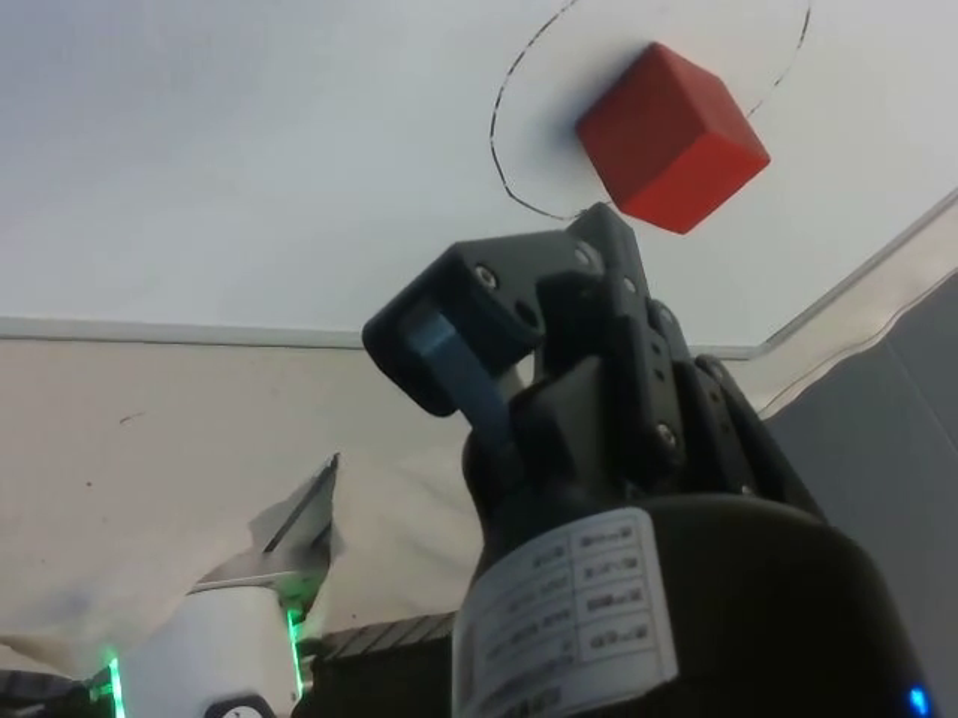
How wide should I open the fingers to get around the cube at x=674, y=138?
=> around 6.7cm
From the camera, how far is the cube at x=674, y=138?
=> around 35.8cm
